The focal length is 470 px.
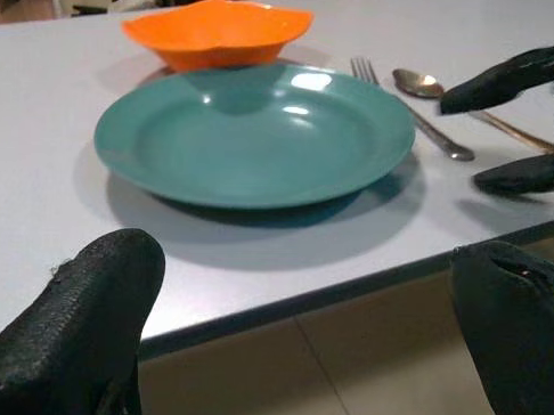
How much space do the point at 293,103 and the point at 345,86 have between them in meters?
0.05

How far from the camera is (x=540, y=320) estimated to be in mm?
71

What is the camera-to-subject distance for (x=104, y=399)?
0.07 metres

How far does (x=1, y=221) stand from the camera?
28.4cm

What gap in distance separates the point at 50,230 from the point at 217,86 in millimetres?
201

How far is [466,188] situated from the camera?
314mm

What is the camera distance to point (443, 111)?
300 mm

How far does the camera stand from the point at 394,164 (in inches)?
11.49

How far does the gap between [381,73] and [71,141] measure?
0.31 meters

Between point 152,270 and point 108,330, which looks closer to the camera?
point 108,330

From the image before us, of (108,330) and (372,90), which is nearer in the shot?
(108,330)

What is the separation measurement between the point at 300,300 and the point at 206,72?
25.7cm

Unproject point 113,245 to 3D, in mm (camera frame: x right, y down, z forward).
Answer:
(-29, 7, 81)

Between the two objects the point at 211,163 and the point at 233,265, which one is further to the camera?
the point at 211,163

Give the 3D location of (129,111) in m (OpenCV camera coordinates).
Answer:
(-0.114, -0.074, 0.355)

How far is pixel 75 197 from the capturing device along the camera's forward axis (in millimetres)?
303

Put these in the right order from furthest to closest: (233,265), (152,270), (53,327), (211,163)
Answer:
1. (211,163)
2. (233,265)
3. (152,270)
4. (53,327)

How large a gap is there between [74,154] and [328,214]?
0.656 feet

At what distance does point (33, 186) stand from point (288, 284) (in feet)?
0.65

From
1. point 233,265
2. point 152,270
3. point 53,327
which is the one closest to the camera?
point 53,327

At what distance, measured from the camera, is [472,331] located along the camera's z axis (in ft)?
0.30

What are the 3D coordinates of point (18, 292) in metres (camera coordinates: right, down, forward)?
(-0.136, 0.045, 0.238)

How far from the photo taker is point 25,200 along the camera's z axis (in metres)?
0.30
